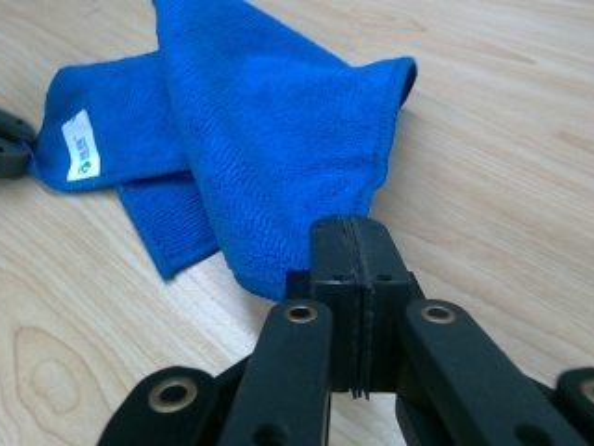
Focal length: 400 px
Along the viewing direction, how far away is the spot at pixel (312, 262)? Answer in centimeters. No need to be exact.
9 cm
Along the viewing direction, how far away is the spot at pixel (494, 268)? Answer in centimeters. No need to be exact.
15 cm
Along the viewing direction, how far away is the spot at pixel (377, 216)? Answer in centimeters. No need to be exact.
18 cm
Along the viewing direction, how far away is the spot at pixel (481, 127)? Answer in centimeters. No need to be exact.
20 cm
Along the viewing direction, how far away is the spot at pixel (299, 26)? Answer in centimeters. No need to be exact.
28 cm
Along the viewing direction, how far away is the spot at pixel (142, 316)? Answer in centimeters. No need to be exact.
16 cm
